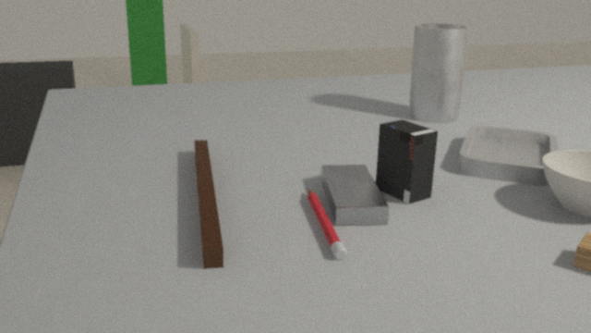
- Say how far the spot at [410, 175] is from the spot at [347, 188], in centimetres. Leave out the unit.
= 5.8
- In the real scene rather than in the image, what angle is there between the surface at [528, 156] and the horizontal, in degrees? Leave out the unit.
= 0
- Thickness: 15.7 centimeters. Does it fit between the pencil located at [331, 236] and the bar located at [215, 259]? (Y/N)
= N
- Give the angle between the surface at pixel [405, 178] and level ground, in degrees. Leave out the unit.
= 90
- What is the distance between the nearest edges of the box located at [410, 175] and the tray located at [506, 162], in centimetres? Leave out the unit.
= 7.8
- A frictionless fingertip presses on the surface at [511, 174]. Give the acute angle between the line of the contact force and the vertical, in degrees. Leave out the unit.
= 90
